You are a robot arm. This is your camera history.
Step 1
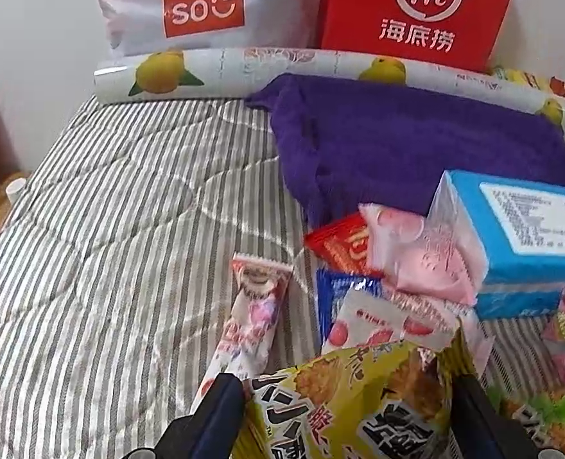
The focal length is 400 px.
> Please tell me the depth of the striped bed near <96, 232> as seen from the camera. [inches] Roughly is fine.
Approximately 11 inches.
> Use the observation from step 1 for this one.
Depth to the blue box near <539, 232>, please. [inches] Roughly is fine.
8 inches, roughly.
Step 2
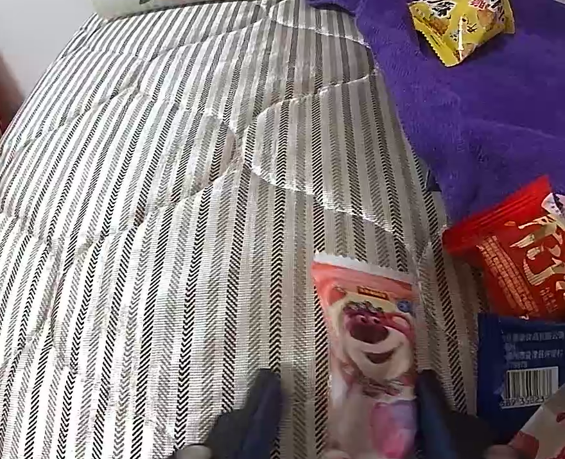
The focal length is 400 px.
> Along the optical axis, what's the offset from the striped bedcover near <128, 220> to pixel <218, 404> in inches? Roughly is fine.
Estimated -2 inches.
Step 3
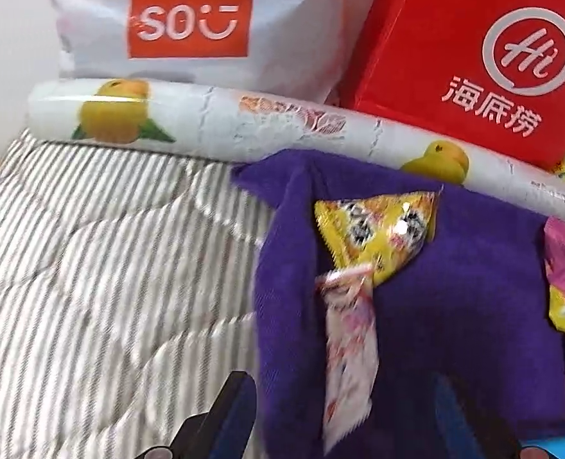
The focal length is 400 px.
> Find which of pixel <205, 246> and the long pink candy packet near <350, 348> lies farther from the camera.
That's pixel <205, 246>.
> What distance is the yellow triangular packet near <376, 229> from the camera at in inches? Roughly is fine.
10 inches.
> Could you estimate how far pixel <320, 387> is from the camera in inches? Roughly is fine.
Pixel <320, 387> sits about 7 inches away.
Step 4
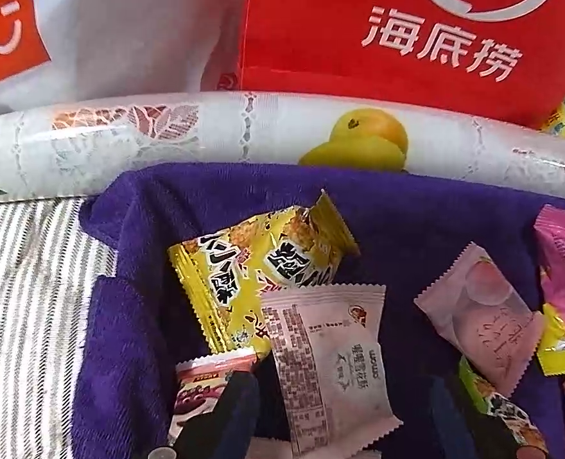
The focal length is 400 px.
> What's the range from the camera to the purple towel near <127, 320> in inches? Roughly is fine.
About 6 inches.
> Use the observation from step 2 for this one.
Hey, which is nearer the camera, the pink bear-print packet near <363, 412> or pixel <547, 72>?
The closer one is the pink bear-print packet near <363, 412>.
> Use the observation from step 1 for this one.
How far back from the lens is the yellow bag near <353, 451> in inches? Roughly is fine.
The depth is 3 inches.
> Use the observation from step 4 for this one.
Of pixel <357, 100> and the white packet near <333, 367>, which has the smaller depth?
The white packet near <333, 367> is nearer the lens.
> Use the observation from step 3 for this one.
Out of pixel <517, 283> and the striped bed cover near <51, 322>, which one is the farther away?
I think pixel <517, 283>.
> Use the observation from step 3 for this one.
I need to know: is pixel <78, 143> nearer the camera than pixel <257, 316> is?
No.
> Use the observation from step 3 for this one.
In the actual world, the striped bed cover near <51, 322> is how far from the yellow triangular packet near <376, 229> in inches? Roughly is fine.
I get 8 inches.
